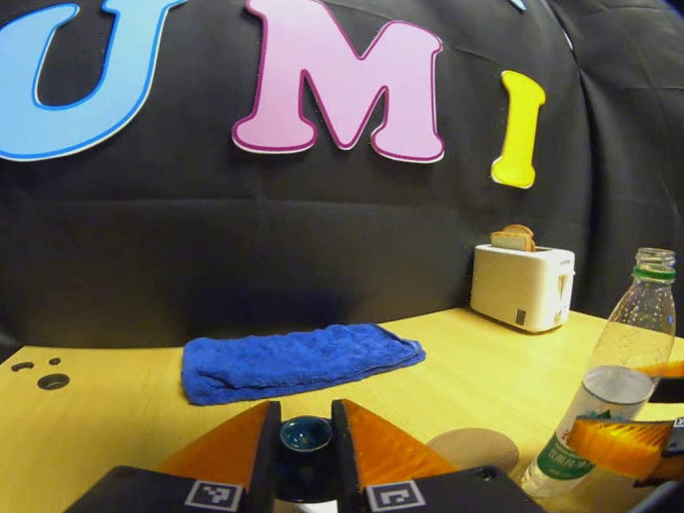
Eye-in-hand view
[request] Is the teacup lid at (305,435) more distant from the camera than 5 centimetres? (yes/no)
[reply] Yes
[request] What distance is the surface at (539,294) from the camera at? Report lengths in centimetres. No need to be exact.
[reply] About 49 centimetres.
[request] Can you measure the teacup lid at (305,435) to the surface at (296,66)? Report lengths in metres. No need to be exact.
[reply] Best guess: 0.47 metres.
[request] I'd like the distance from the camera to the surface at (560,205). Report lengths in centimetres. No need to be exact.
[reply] Roughly 67 centimetres from the viewpoint.
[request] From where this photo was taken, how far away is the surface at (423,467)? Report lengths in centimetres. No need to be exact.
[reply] About 8 centimetres.
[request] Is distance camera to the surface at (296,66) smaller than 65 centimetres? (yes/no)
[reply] Yes
